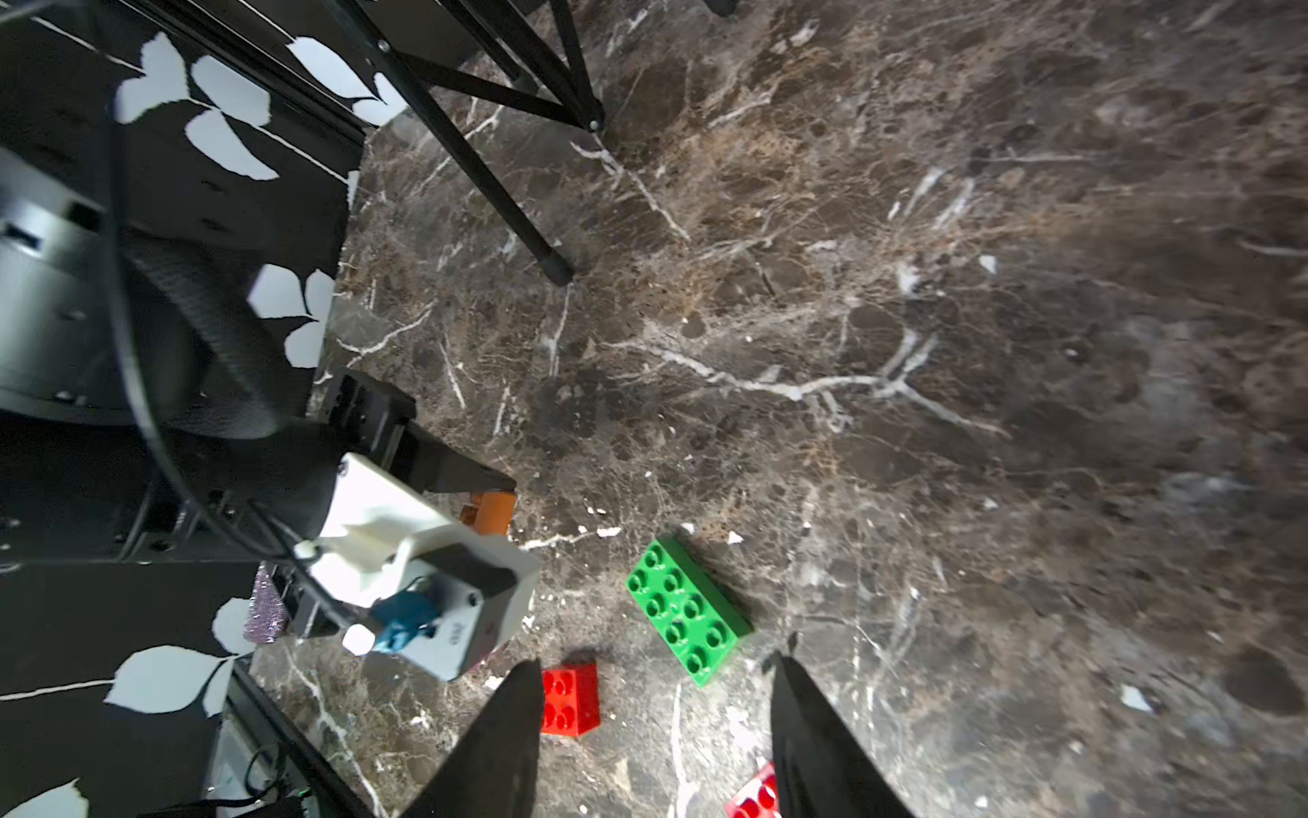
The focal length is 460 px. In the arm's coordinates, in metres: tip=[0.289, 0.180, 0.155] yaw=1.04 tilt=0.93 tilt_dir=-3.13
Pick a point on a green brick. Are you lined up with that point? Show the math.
Green brick: pixel (687, 609)
Where the gripper would land if lowered vertically: (831, 620)
Error right in the picture ≈ -0.063 m
Error up in the picture ≈ 0.003 m
Picture right, in the arm's axes = (cos(yaw), sin(yaw)) = (cos(1.04), sin(1.04)) = (0.506, 0.862)
Picture up, in the arm's axes = (-sin(yaw), cos(yaw)) = (-0.862, 0.506)
Move = error right * picture right + error up * picture up = -0.063 * (0.506, 0.862) + 0.003 * (-0.862, 0.506) = (-0.034, -0.053) m
Target = tip + move = (0.289, 0.180) + (-0.034, -0.053) = (0.255, 0.127) m
Length of the move = sqrt((-0.034)^2 + (-0.053)^2) = 0.063 m
Lined up (within 0.02 m)? 0.063 >= 0.02, so no
